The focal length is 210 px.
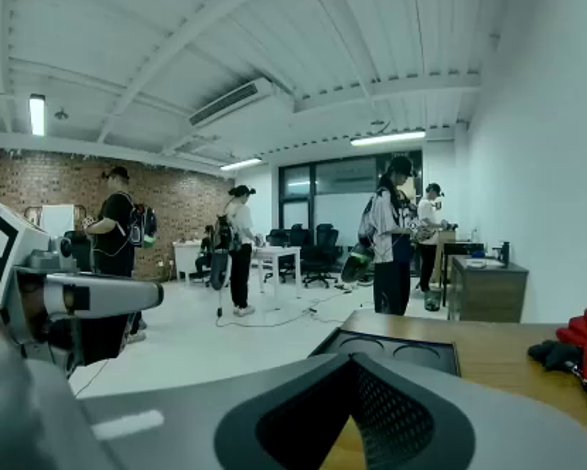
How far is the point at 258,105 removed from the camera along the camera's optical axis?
2.509 m

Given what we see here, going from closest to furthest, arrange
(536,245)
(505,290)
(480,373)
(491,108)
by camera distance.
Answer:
1. (480,373)
2. (536,245)
3. (505,290)
4. (491,108)

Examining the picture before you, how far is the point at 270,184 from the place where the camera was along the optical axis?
5.193 m

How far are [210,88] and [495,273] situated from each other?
3.655 meters

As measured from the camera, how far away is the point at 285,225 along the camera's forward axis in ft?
16.862

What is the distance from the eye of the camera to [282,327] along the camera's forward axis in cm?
217.5

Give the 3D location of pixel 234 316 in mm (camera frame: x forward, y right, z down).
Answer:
(2587, -759, 975)

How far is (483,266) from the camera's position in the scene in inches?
42.16

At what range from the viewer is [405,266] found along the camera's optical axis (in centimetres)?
146.4

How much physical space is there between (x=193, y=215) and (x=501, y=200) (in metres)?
5.828

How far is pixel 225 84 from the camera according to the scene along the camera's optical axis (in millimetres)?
2533

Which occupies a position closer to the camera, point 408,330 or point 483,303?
point 408,330

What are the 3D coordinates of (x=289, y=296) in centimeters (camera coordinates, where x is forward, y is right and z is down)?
(312.9, -8.3, 90.0)

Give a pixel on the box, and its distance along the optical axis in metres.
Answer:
(382, 351), 0.317 metres

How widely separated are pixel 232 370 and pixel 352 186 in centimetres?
376.6

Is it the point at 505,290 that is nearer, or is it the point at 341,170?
the point at 505,290

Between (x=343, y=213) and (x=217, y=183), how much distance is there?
3.471 metres

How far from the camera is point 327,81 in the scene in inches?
93.12
